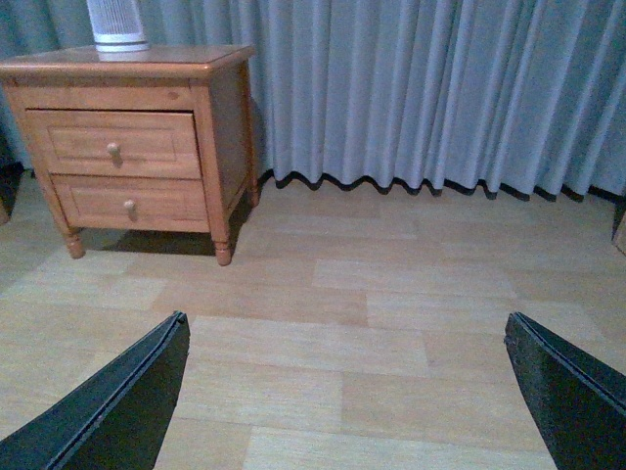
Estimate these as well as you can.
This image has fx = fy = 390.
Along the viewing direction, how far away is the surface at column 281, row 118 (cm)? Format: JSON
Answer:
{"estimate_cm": 130.1}
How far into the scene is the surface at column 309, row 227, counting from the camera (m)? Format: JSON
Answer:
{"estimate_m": 1.207}
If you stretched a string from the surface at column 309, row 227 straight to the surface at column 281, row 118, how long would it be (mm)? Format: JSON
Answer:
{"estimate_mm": 390}
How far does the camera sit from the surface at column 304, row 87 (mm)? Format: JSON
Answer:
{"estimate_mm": 1251}
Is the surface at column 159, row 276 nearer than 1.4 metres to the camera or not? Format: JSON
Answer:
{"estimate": true}
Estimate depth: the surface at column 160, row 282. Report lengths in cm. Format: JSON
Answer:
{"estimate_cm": 96.7}
